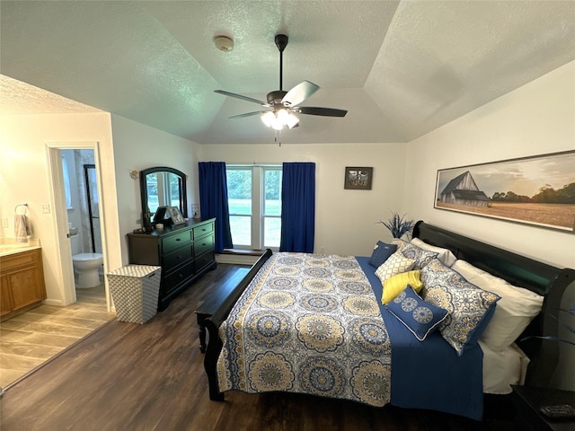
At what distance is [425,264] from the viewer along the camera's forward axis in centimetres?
216

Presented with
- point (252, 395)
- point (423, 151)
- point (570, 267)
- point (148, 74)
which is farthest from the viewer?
point (423, 151)

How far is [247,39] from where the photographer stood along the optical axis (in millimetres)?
1944

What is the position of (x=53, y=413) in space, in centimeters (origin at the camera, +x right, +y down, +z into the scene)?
(-170, 144, 161)

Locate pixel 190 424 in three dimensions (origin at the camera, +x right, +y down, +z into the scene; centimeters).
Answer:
(-68, 146, 155)

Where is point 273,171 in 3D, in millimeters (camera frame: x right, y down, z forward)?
(-293, -918, 4672)

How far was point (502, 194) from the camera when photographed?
6.19ft

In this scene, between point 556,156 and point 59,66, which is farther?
point 59,66

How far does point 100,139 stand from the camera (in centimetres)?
262

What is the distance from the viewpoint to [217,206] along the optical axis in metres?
4.67

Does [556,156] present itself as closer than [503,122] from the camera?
Yes

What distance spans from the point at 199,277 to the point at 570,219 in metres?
4.31

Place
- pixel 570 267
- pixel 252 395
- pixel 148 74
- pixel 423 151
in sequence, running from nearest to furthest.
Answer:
1. pixel 570 267
2. pixel 252 395
3. pixel 148 74
4. pixel 423 151

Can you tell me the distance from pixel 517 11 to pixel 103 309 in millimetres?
4795

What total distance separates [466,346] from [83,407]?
9.06ft

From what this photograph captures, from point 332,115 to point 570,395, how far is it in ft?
7.58

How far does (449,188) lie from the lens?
2619 mm

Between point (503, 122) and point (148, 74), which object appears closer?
point (503, 122)

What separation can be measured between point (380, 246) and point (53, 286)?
4.38 meters

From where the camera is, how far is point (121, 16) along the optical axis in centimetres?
164

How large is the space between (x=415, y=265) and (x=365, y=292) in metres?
0.60

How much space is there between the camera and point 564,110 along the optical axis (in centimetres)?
145

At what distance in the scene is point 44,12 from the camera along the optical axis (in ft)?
4.82
